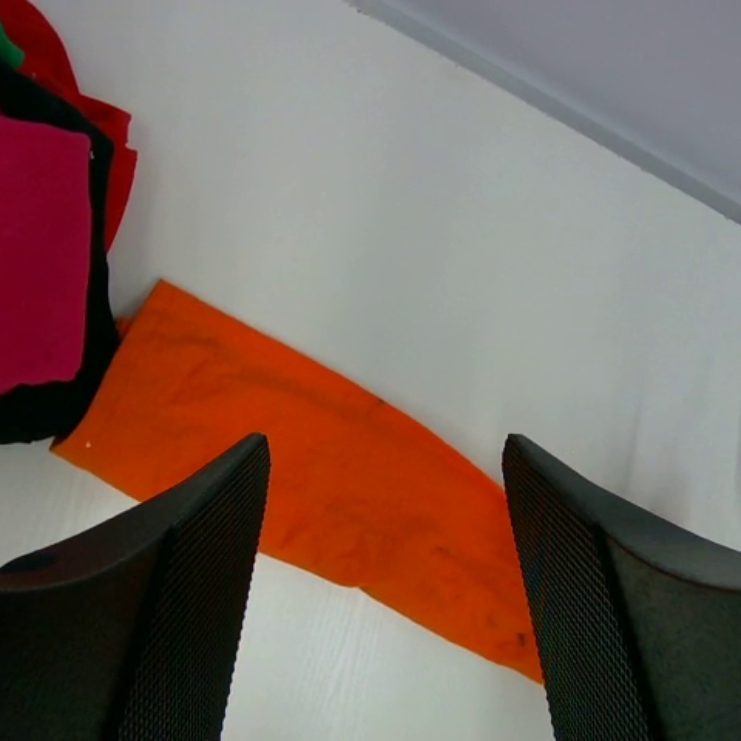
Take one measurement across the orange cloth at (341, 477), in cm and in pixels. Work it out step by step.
Physical span ≈ 13.8 cm
Endpoints: (296, 564), (382, 401)
Apparent span = √((382 − 296)² + (564 − 401)²) = 184 px
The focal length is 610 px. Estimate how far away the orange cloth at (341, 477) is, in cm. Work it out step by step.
Depth = focal length × physical span / apparent span = 610 × 13.8 / 184 = 45.8 cm
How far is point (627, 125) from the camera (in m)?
0.601
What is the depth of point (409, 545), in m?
0.480
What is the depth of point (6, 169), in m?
0.288
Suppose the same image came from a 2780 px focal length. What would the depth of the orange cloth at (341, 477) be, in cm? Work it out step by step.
Depth = focal length × physical span / apparent span = 2780 × 13.8 / 184 = 208.5 cm
